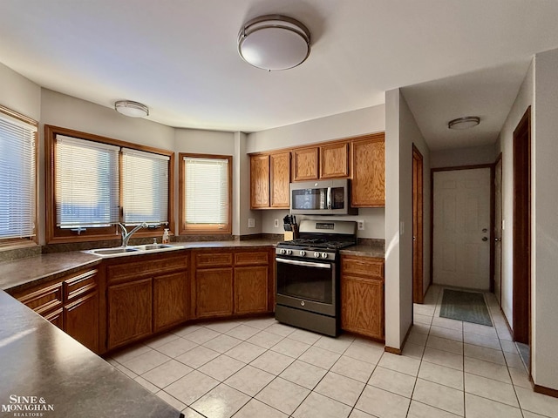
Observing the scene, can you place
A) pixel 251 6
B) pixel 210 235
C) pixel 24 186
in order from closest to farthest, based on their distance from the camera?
pixel 251 6 → pixel 24 186 → pixel 210 235

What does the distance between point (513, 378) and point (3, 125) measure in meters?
4.43

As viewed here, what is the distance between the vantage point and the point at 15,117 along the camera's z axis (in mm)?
2371

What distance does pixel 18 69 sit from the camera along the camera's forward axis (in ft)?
7.56

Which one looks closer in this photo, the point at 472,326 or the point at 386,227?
the point at 386,227

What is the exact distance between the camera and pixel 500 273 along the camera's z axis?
152 inches

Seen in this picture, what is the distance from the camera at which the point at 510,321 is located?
119 inches

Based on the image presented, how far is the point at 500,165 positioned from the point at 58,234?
5.29 metres

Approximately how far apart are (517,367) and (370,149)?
2304 millimetres

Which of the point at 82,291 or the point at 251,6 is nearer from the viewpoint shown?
the point at 251,6

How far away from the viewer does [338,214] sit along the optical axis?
331cm

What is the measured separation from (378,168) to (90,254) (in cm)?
299

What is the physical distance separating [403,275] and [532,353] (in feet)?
3.35

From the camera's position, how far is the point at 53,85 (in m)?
2.60

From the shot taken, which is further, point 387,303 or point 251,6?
point 387,303

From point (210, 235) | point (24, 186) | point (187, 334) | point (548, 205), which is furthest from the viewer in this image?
point (210, 235)

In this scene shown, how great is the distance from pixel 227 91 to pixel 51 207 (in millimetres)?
1998

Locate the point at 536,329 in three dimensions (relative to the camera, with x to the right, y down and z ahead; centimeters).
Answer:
(182, 86, 203)

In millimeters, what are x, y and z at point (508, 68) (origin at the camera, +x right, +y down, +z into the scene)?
(1797, -1101, 2236)

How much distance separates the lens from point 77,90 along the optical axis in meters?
2.68

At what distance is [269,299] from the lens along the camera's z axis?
3439mm

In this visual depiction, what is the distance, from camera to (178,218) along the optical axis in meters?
3.82

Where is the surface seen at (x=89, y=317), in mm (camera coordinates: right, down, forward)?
(-1522, 871, 2295)
